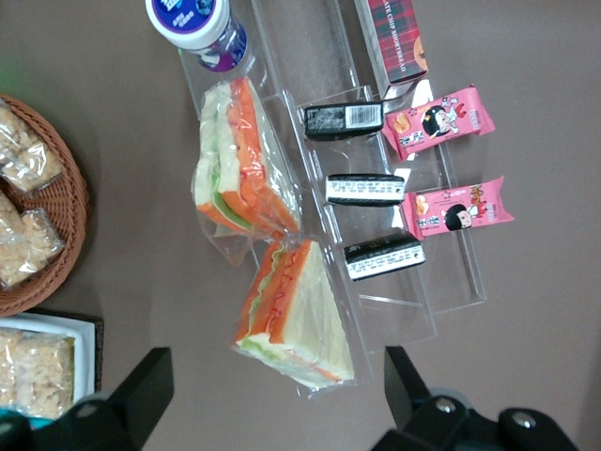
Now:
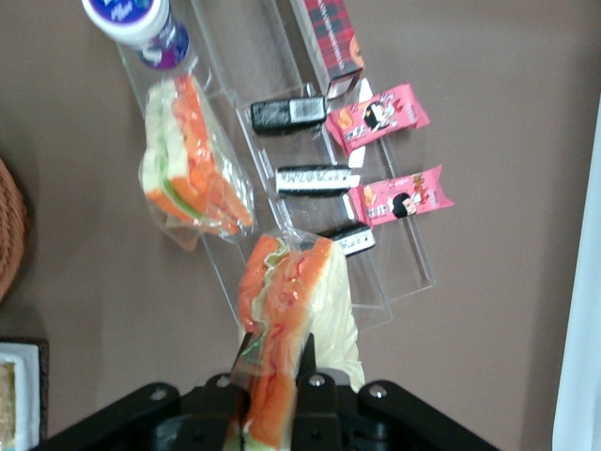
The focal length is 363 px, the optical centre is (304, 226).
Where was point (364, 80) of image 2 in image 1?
[426, 80]
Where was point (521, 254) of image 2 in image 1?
[587, 275]
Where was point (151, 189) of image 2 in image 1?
[202, 202]
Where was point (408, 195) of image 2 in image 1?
[464, 207]
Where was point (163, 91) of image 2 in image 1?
[219, 95]
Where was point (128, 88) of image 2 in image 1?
[185, 83]
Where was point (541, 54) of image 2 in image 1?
out of view
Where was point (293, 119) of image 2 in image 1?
[348, 125]
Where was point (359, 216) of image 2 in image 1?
[409, 226]
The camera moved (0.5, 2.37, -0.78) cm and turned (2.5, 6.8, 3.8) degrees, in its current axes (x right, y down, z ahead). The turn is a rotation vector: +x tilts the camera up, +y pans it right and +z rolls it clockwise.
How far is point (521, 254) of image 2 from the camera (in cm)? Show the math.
Same point in image 1: (587, 275)
Lens distortion: small
With the camera's turn undone = (587, 275) rotated by (-2.5, -6.8, -3.8) degrees = (527, 271)
Disparity in y = 271 - 254 = 17 px
Pixels from centre = 271 - 226 = 45 px
Depth = (focal length × move down - pixels from centre × move ahead) / disparity = (363 × 2.37 - 45 × (-0.78)) / 17 = (860.31 - (-35.1)) / 17 = 895.41 / 17 = 52.7 cm
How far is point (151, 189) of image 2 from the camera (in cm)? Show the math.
Same point in image 1: (202, 202)
Lens distortion: small
With the camera's turn undone = (202, 202) rotated by (-2.5, -6.8, -3.8) degrees = (153, 226)
Disparity in y = 226 - 189 = 37 px
Pixels from centre = 226 - 226 = 0 px
Depth = (focal length × move down - pixels from centre × move ahead) / disparity = (363 × 2.37 - 0 × (-0.78)) / 37 = (860.31 - 0) / 37 = 860.31 / 37 = 23.3 cm
